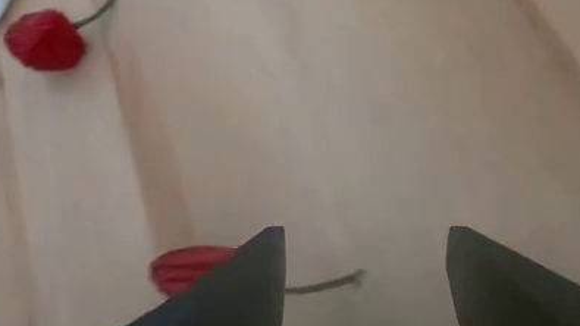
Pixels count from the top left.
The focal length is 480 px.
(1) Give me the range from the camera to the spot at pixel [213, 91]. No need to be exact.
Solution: 169 millimetres
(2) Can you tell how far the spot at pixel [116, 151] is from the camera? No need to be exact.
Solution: 174 millimetres
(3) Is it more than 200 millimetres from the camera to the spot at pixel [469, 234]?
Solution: no
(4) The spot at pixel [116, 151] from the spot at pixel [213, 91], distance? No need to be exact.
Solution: 41 millimetres
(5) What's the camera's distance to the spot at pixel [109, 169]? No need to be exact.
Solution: 173 millimetres
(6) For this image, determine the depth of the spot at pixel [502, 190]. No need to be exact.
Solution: 128 millimetres
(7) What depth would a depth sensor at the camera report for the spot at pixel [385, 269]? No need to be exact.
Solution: 132 millimetres
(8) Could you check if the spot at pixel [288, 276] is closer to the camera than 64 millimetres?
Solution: no
